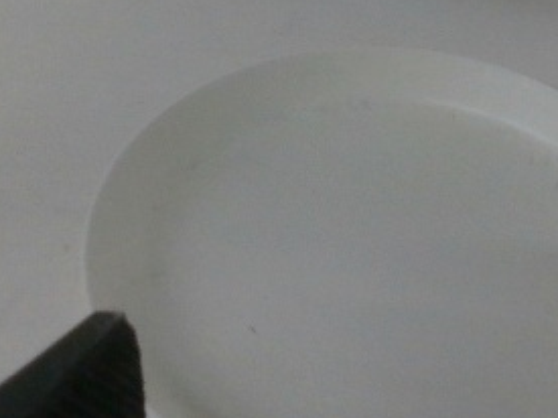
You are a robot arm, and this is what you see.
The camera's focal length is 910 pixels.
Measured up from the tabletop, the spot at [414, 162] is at 0 mm.
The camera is 217 mm above the tabletop.
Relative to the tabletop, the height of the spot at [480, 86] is 16 mm.
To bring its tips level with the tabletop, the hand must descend 117 mm.
